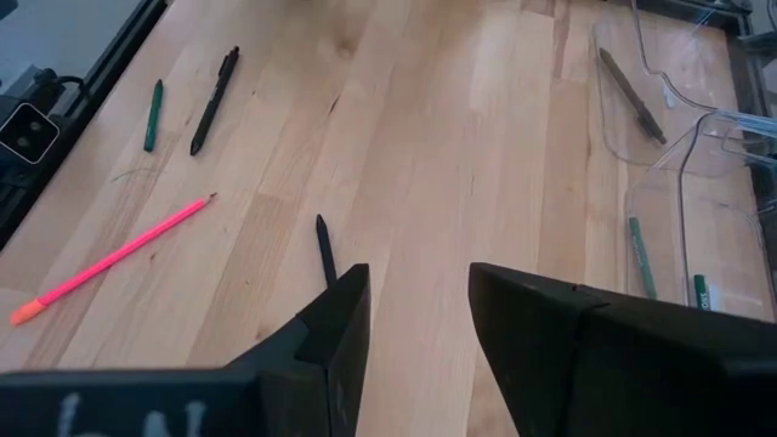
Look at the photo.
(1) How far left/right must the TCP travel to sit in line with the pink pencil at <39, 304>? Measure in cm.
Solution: 30.0cm left, roughly.
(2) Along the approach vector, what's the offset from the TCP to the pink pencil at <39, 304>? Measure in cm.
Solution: 18.0cm along the approach axis.
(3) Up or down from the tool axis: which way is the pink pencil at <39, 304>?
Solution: It's down.
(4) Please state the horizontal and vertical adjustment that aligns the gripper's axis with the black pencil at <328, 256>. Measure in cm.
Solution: The gripper should go 6.7cm left and 10.5cm down.
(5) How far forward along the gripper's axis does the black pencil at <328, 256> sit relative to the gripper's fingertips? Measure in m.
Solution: Estimated 0.229m.
